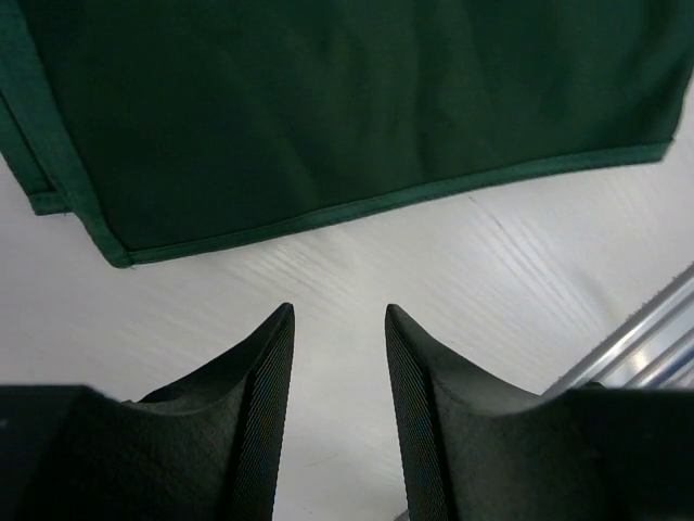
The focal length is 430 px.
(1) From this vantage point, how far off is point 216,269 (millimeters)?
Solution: ~171 mm.
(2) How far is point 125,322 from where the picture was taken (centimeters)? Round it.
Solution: ~17 cm.
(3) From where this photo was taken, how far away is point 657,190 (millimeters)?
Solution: ~208 mm.
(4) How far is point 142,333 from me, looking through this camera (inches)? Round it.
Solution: ~7 in.
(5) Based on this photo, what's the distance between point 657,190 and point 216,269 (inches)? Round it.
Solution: ~8 in.
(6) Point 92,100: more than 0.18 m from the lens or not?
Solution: No.
